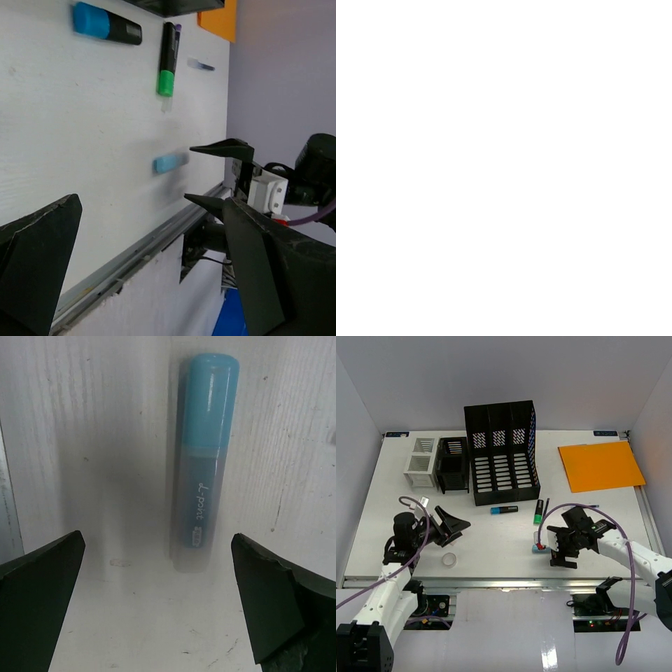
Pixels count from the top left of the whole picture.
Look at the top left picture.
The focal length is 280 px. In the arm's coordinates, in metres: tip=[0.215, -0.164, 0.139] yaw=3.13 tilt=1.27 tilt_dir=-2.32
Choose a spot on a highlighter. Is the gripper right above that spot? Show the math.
Highlighter: pixel (171, 163)
Going straight down, the gripper lands at: (2, 186)
Gap right in the picture ≈ 0.276 m
Gap up in the picture ≈ -0.002 m
Picture right, in the arm's axes = (cos(yaw), sin(yaw)) = (cos(3.13), sin(3.13)) = (-1.000, 0.012)
Picture up, in the arm's axes = (-sin(yaw), cos(yaw)) = (-0.012, -1.000)
Move = gap right × picture right + gap up × picture up = 0.276 × (-1.000, 0.012) + (-0.002) × (-0.012, -1.000) = (-0.276, 0.005) m
Goal = tip + move = (0.215, -0.164) + (-0.276, 0.005) = (-0.061, -0.159) m
Length of the move = √((-0.276)² + 0.005²) = 0.276 m
Lined up (within 0.02 m)? 0.276 ≥ 0.02, so no
